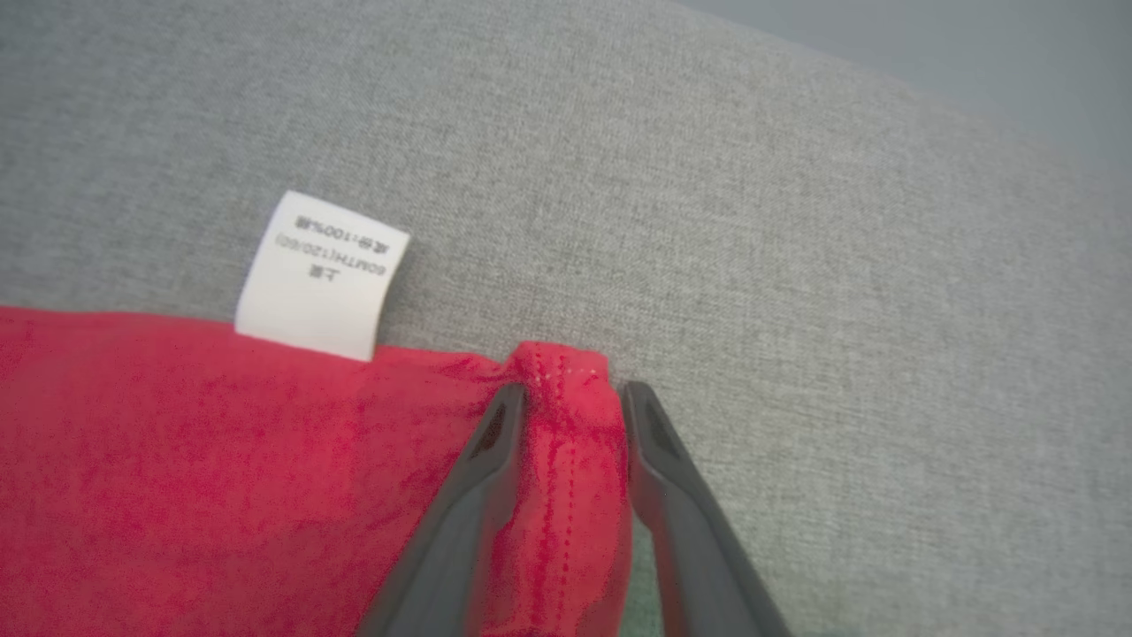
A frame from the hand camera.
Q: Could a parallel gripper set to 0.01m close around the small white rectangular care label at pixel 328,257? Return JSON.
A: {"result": false}
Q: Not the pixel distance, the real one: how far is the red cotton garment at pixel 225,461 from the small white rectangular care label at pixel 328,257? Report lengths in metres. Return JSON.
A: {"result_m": 0.047}
